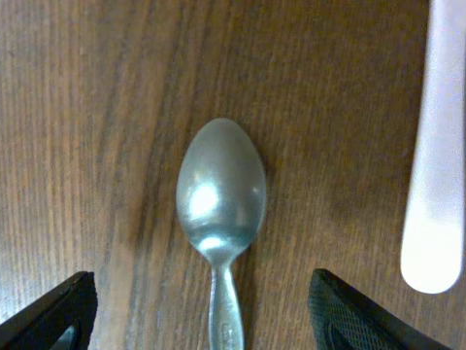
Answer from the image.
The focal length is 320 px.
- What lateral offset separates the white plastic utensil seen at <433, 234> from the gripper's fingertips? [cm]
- 8.7 cm to the right
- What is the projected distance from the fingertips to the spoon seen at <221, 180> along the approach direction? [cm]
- 1.8 cm
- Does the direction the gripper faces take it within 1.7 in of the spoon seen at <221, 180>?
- yes
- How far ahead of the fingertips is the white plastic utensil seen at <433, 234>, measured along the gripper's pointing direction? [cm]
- 2.5 cm
